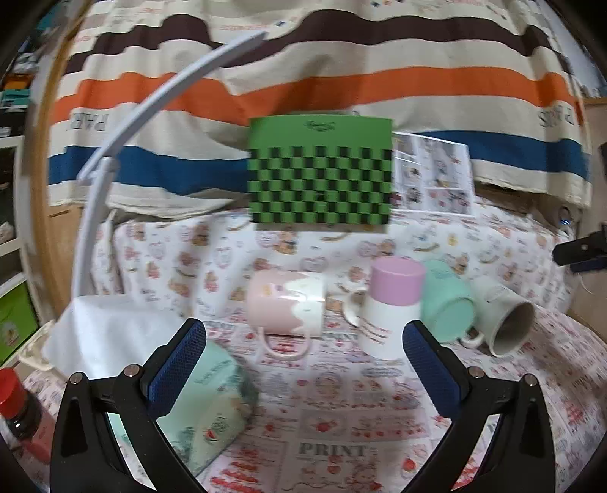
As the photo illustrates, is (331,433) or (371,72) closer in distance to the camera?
(331,433)

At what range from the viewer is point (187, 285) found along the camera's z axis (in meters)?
0.346

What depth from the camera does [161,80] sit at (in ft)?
0.790

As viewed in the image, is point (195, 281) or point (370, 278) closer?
point (370, 278)

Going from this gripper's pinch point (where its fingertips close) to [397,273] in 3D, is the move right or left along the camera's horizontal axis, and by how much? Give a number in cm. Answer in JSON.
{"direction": "right", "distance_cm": 9.6}

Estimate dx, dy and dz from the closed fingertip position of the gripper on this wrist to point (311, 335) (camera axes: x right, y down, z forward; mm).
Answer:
(11, 61, 132)

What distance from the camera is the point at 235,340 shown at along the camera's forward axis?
0.912 ft

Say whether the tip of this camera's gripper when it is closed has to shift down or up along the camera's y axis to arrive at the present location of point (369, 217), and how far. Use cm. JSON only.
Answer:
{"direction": "up", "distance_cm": 7.8}

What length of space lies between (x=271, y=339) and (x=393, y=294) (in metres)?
0.153

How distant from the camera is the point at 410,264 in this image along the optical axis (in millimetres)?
242

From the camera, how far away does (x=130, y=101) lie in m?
0.242

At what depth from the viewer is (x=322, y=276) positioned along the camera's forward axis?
0.904 feet

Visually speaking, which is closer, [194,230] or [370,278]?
[370,278]

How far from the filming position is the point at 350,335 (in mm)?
291

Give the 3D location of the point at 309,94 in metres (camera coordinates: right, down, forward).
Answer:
(0.012, -0.253, 0.311)

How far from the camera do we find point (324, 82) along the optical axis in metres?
0.298

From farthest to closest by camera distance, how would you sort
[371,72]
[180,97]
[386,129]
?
[371,72] > [180,97] > [386,129]

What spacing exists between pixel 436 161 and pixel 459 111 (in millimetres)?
135

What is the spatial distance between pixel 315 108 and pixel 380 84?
0.147m

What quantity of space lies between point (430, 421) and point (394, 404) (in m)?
0.042

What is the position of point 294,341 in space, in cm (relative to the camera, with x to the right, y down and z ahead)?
(-1.0, 10.8, 27.3)

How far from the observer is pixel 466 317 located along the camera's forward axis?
232 mm

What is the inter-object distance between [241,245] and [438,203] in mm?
345

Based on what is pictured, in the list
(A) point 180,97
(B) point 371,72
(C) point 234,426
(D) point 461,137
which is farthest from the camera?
(D) point 461,137

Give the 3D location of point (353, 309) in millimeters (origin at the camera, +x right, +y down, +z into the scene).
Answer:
(72, 79, 315)

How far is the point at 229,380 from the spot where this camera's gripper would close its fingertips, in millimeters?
95

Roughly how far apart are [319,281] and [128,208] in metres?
0.324
